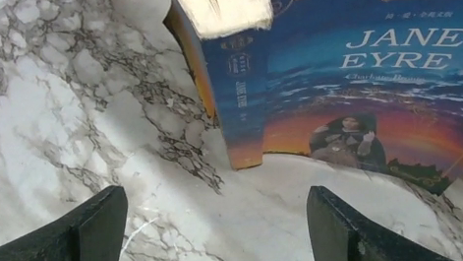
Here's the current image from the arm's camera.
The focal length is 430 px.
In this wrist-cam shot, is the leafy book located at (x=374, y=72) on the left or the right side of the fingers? right
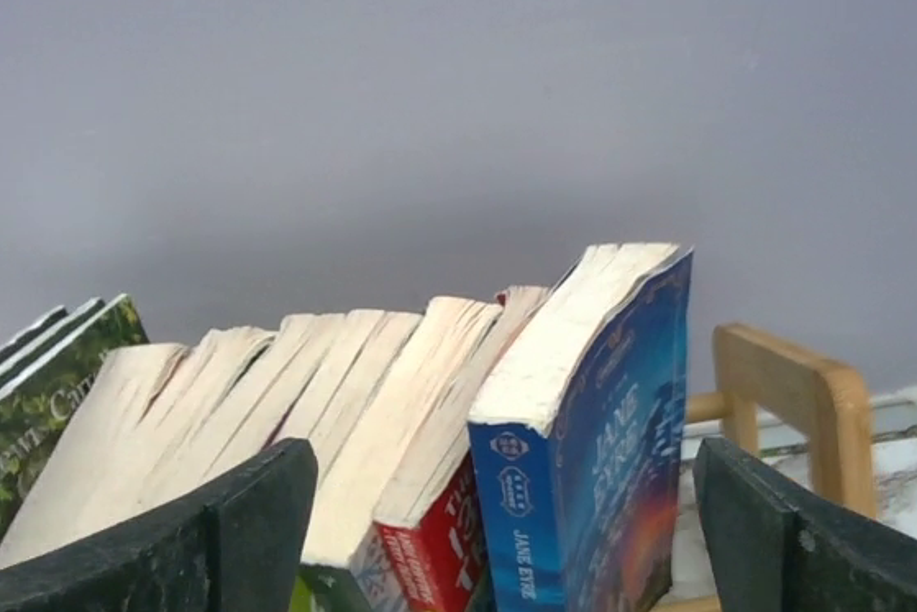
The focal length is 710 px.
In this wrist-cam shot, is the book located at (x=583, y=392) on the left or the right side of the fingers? right
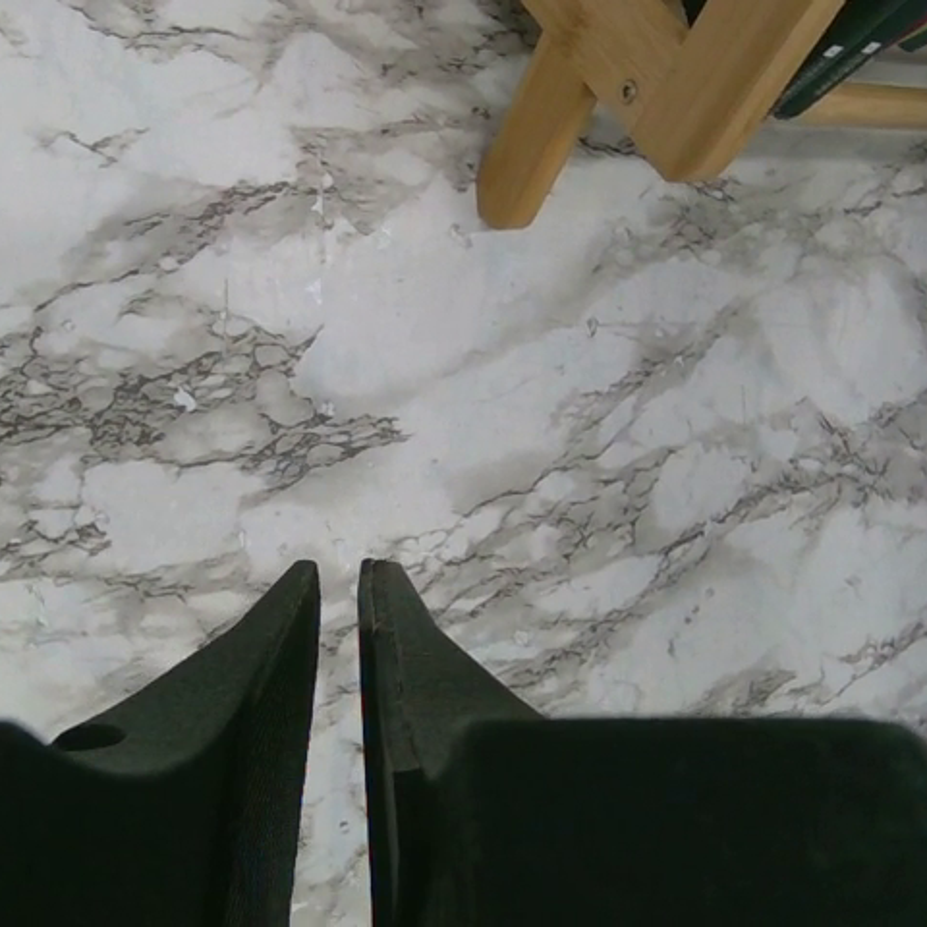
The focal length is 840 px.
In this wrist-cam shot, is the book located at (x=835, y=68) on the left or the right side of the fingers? right
